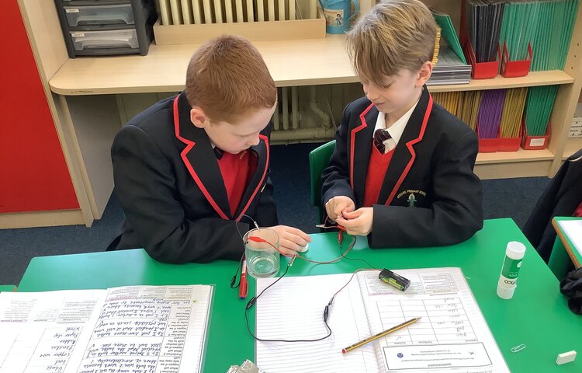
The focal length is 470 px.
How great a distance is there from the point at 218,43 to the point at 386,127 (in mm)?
527

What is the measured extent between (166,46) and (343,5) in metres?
0.93

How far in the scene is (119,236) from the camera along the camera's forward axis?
1.44 m

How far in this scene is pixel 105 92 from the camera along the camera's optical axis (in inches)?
78.2

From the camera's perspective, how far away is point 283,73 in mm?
2031

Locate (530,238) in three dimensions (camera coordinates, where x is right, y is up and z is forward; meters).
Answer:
(0.84, -0.18, 1.65)

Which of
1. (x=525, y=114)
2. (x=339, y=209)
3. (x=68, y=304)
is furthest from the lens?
(x=525, y=114)

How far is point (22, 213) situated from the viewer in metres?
2.43

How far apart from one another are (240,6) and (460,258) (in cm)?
181

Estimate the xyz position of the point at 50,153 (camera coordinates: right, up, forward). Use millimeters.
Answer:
(-1138, 156, 2230)

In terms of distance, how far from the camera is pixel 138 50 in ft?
7.45

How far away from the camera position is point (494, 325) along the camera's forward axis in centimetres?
93

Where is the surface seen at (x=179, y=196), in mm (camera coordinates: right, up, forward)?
(-294, -26, 1246)

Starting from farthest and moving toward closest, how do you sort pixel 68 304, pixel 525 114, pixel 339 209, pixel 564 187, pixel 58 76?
pixel 525 114, pixel 58 76, pixel 564 187, pixel 339 209, pixel 68 304

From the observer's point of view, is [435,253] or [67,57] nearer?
[435,253]

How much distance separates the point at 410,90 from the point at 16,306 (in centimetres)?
102

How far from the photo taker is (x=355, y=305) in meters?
0.99

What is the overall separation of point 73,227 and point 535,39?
2.52 metres

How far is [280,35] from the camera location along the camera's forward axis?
242 cm

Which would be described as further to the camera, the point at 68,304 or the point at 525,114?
the point at 525,114

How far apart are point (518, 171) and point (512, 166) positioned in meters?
0.05

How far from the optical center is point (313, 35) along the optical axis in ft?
7.95

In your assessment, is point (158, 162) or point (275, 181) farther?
point (275, 181)
